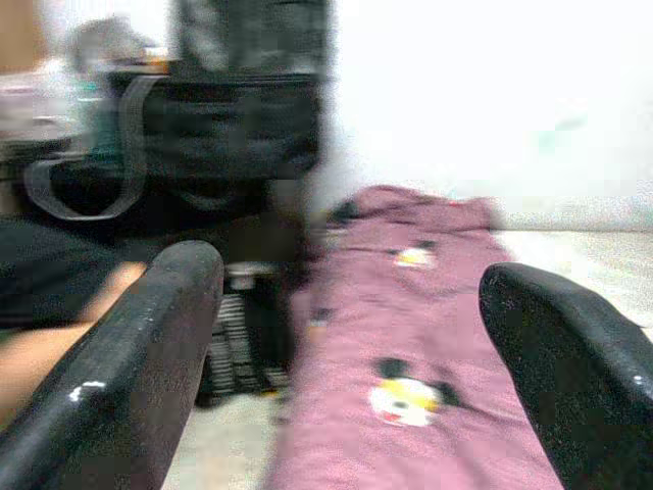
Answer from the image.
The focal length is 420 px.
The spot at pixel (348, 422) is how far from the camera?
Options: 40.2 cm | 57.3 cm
57.3 cm
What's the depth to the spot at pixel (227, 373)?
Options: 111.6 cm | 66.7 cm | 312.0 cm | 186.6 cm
111.6 cm
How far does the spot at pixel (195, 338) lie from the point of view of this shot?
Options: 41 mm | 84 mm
84 mm
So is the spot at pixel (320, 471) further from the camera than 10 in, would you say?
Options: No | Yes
Yes
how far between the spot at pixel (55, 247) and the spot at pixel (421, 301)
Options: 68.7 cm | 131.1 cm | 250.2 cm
68.7 cm
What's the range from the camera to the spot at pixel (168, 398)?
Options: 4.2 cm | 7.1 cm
7.1 cm
